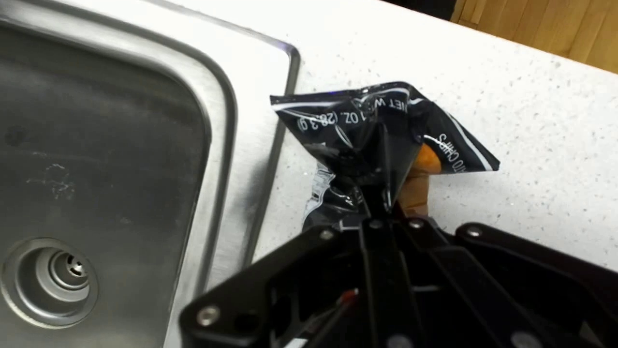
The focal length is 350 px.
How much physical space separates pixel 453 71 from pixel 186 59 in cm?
18.0

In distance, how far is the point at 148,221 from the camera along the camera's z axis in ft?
1.312

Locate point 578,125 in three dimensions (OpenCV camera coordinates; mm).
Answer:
(187, -34, 243)

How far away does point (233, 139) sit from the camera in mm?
246

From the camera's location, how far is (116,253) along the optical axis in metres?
0.412

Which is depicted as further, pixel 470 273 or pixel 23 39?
pixel 23 39

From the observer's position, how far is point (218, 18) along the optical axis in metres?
0.232

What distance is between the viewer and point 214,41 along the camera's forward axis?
232mm

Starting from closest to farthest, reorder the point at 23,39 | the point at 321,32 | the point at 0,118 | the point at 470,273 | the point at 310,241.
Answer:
1. the point at 470,273
2. the point at 310,241
3. the point at 321,32
4. the point at 23,39
5. the point at 0,118

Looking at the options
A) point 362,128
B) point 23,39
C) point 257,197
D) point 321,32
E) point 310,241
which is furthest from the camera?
point 23,39

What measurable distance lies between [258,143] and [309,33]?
0.265 feet

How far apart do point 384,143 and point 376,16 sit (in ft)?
0.408

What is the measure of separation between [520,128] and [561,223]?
8.1 cm

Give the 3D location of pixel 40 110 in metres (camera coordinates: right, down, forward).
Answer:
(-0.281, -0.067, 0.372)

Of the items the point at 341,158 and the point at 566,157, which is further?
the point at 566,157

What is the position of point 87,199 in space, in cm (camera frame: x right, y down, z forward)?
(-24.7, 2.8, 39.6)

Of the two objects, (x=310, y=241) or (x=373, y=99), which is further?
(x=373, y=99)

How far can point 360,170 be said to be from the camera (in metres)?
0.155

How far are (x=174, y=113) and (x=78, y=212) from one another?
0.163 meters

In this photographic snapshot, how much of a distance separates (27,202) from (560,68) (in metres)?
0.521

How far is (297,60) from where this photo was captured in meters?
0.235

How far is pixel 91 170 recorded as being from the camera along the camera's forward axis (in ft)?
1.271

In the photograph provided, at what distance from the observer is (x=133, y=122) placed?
37.2 cm
